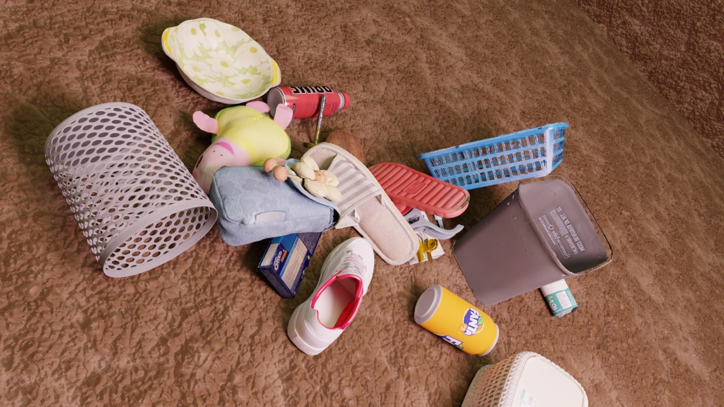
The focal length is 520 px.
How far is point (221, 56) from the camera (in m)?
0.923
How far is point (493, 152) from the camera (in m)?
1.034
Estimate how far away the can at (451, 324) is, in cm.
93.2
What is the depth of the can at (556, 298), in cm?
115.3
